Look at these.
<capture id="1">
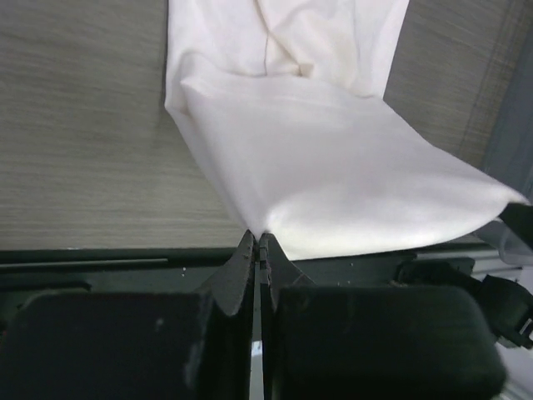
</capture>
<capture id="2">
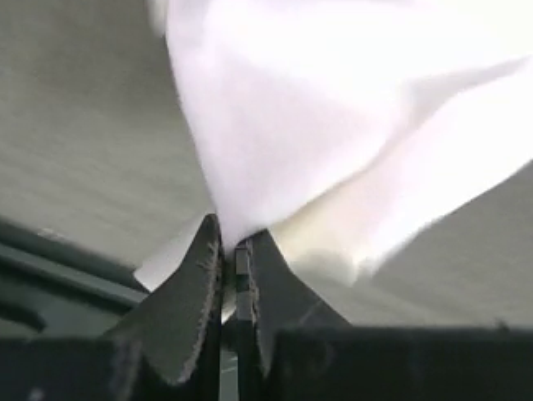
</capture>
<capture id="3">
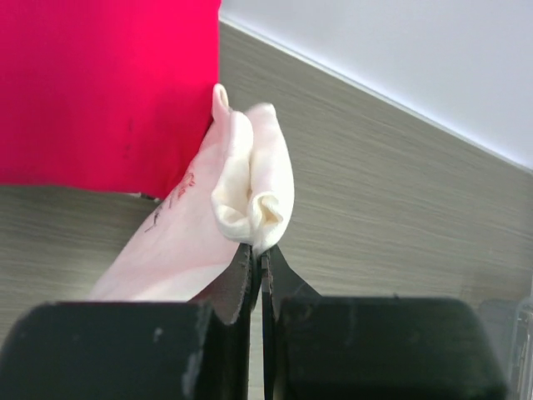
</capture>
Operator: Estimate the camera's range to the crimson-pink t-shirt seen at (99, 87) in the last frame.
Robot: Roughly 0.274 metres
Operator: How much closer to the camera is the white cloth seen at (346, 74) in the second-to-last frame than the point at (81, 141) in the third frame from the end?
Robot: 0.045 metres
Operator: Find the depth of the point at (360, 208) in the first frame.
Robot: Roughly 0.193 metres
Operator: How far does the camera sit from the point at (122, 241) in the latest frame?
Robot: Roughly 0.378 metres
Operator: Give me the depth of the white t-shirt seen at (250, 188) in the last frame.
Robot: Roughly 0.155 metres
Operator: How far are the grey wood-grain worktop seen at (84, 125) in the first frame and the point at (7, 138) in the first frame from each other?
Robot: Roughly 0.052 metres
